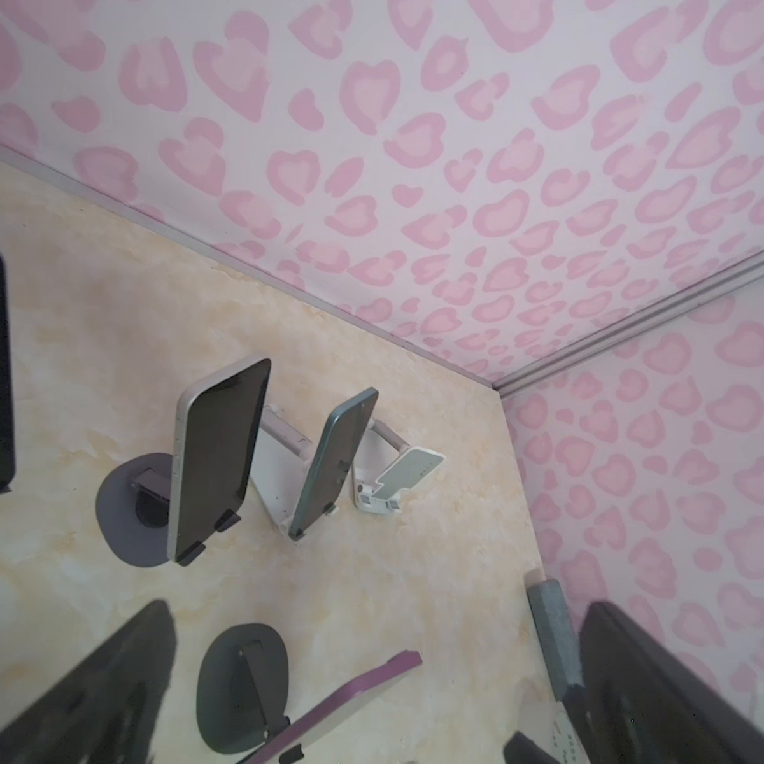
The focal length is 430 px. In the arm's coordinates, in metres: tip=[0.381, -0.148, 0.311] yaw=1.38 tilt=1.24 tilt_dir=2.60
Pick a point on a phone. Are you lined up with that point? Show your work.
Phone: at (220, 407)
Spot straight below the gripper: (36, 680)
Offset right in the picture: about 0.011 m
Offset up in the picture: about 0.122 m
Picture right, in the arm's axes = (cos(yaw), sin(yaw)) = (cos(1.38), sin(1.38)) = (0.190, 0.982)
Picture up, in the arm's axes = (-sin(yaw), cos(yaw)) = (-0.982, 0.190)
Move = offset right * picture right + offset up * picture up = 0.011 * (0.190, 0.982) + 0.122 * (-0.982, 0.190) = (-0.118, 0.034) m
Goal = tip + move = (0.381, -0.148) + (-0.118, 0.034) = (0.263, -0.114) m
Distance to move = sqrt((-0.118)^2 + 0.034^2) = 0.123 m
Lined up (within 0.02 m)? 0.123 >= 0.02, so no
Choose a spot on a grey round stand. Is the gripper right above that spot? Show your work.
Grey round stand: at (135, 539)
Spot straight below the gripper: (36, 680)
Offset right in the picture: about 0.031 m
Offset up in the picture: about 0.087 m
Picture right, in the arm's axes = (cos(yaw), sin(yaw)) = (cos(1.38), sin(1.38)) = (0.190, 0.982)
Picture up, in the arm's axes = (-sin(yaw), cos(yaw)) = (-0.982, 0.190)
Move = offset right * picture right + offset up * picture up = 0.031 * (0.190, 0.982) + 0.087 * (-0.982, 0.190) = (-0.080, 0.047) m
Goal = tip + move = (0.381, -0.148) + (-0.080, 0.047) = (0.301, -0.101) m
Distance to move = sqrt((-0.080)^2 + 0.047^2) = 0.093 m
Lined up (within 0.02 m)? 0.093 >= 0.02, so no
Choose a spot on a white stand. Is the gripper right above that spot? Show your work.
White stand: at (381, 484)
Spot straight below the gripper: (36, 680)
Offset right in the picture: about 0.267 m
Offset up in the picture: about 0.190 m
Picture right, in the arm's axes = (cos(yaw), sin(yaw)) = (cos(1.38), sin(1.38)) = (0.190, 0.982)
Picture up, in the arm's axes = (-sin(yaw), cos(yaw)) = (-0.982, 0.190)
Move = offset right * picture right + offset up * picture up = 0.267 * (0.190, 0.982) + 0.190 * (-0.982, 0.190) = (-0.136, 0.298) m
Goal = tip + move = (0.381, -0.148) + (-0.136, 0.298) = (0.245, 0.150) m
Distance to move = sqrt((-0.136)^2 + 0.298^2) = 0.328 m
Lined up (within 0.02 m)? 0.328 >= 0.02, so no
